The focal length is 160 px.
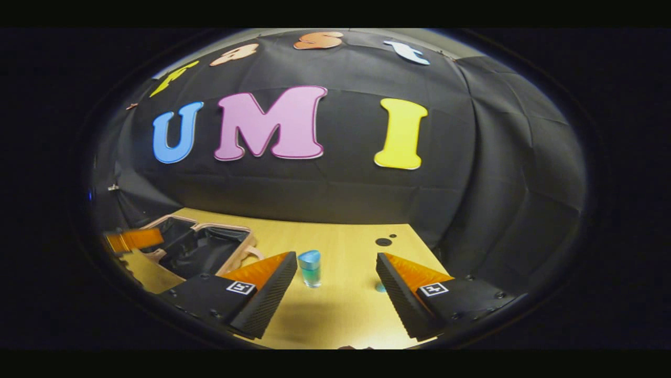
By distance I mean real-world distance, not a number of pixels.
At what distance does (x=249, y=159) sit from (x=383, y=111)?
45.2 cm

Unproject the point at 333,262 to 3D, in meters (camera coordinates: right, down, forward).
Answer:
(-0.006, 0.179, 0.384)

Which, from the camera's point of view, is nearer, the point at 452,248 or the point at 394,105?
the point at 394,105

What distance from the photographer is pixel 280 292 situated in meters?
0.088

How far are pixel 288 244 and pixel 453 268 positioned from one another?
2.522ft

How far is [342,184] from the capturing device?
0.504 metres

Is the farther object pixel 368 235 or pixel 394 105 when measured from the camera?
pixel 368 235

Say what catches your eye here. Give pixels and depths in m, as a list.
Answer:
- little blue-green bottle (310, 268): 0.248 m
- tabletop (345, 310): 0.229 m

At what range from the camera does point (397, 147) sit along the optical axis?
43.5 centimetres

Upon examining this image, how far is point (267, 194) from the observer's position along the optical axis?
1.709 feet

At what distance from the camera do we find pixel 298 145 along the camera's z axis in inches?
16.87

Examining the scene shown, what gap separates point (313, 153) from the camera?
1.457ft

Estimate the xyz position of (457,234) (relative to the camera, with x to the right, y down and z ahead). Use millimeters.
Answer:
(586, 179, 568)

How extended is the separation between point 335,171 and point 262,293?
1.458ft

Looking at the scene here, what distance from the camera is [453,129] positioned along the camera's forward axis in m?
0.386

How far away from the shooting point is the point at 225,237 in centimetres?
41.0

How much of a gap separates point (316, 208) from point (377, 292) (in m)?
0.374
